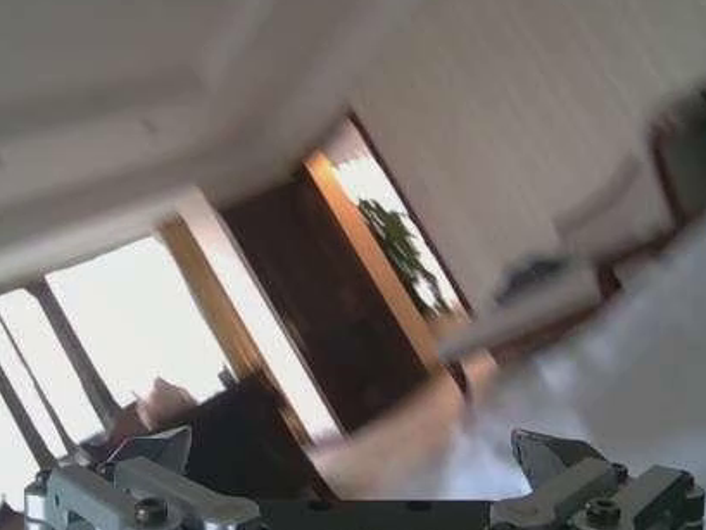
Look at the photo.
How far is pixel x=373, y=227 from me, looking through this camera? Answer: Pixel x=373, y=227 sits about 5802 millimeters away.
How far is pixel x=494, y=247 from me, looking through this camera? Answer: Pixel x=494, y=247 sits about 4419 millimeters away.
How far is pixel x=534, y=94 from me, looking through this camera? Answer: Pixel x=534, y=94 sits about 3900 millimeters away.
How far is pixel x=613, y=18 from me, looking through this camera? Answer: Pixel x=613, y=18 sits about 3481 millimeters away.
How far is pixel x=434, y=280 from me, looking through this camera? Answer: Pixel x=434, y=280 sits about 5698 millimeters away.
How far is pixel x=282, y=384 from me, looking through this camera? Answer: Pixel x=282, y=384 sits about 5128 millimeters away.
